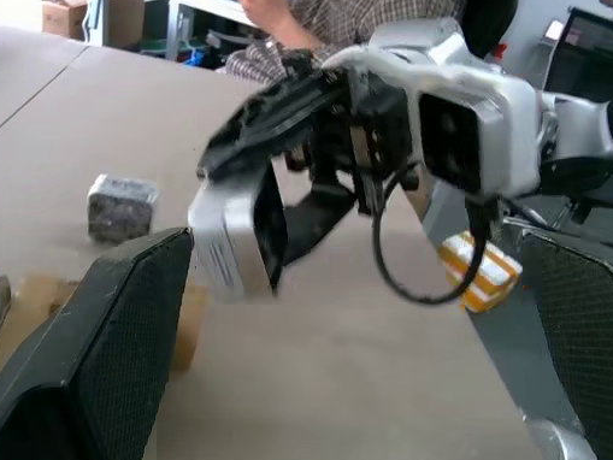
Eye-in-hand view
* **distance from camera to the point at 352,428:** 9.8 in
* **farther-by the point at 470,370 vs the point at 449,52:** 2.4 in
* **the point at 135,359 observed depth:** 2.9 in
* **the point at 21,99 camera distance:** 17.4 in
